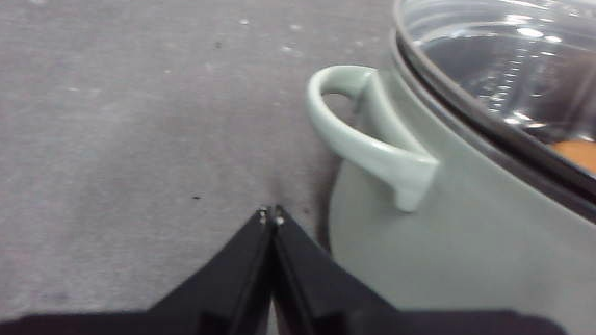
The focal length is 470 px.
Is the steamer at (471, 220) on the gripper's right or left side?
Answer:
right
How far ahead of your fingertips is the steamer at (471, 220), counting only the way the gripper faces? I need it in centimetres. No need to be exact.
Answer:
3 centimetres
